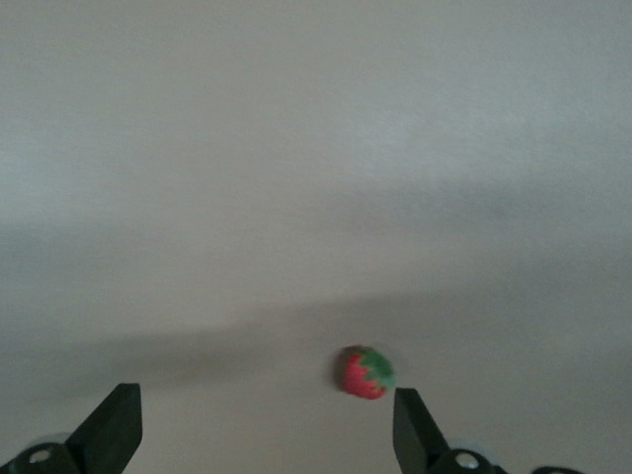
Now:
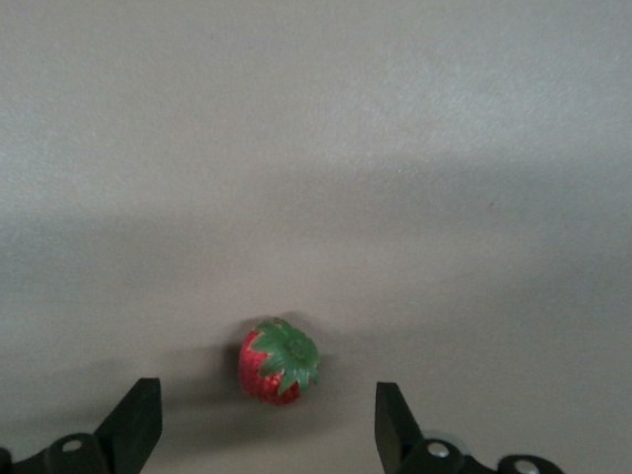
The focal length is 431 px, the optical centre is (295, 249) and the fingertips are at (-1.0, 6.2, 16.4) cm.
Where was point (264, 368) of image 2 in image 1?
[366, 378]
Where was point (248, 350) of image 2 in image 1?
[354, 366]
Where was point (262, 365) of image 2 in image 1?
[365, 376]
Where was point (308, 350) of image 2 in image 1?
[390, 366]
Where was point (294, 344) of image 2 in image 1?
[382, 363]
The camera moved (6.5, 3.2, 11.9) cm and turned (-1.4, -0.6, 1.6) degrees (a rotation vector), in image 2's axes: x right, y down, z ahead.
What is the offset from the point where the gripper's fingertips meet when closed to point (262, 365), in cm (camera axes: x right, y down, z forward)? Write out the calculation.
Same point in image 1: (365, 376)
Lens distortion: small
With the camera's turn undone = (365, 376) rotated by (1.4, 0.6, -1.6) degrees = (373, 363)
Shift in x = 373 - 262 = 111 px
Pixels from centre = 373 - 295 = 78 px
Depth = (focal length * move right - pixels from centre * move ahead) / shift = (431 * 6.5 - 78 * 11.9) / 111 = (2801.5 - 928.2) / 111 = 1873.3 / 111 = 16.9 cm
Right of the camera = (x - centre x) * depth / focal length = (262 - 295) * 16.9 / 431 = -1.3 cm
Down from the camera = (y - centre y) * depth / focal length = (365 - 249) * 16.9 / 431 = 4.5 cm
Offset = (right, down, depth) - fingertips = (-1.3, 4.5, 16.9) - (-1.0, 6.2, 16.4) = (-0.3, -1.7, 0.5) cm
Between the fingers? maybe
